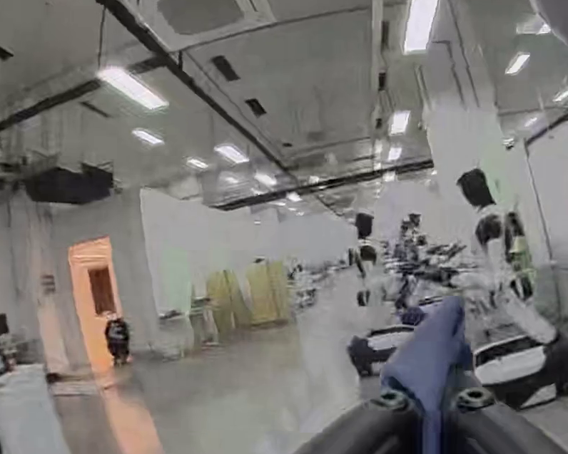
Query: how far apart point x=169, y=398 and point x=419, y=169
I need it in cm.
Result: 619.3 cm
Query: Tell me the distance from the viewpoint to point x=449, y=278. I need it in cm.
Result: 214.0 cm
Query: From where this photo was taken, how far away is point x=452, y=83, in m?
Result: 5.546 m
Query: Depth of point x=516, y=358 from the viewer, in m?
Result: 2.084 m
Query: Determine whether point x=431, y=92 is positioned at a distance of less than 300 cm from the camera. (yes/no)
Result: no
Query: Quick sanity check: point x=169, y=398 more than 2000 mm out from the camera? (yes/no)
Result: yes
